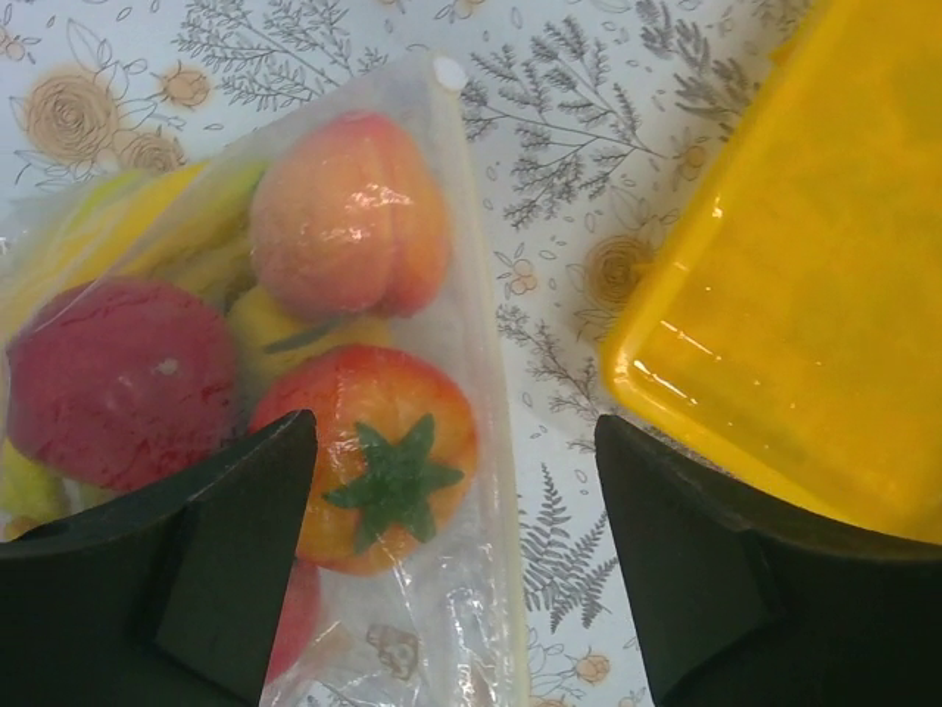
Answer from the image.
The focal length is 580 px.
Operator: Should the end effector go left or right so it's aligned with the peach @ (348, 220)? Tell me briefly.
Robot: Left, judging by the image.
Operator: how much further forward from the jaw tips to the peach @ (348, 220)
Tell me briefly.
Robot: Close to 3 in.
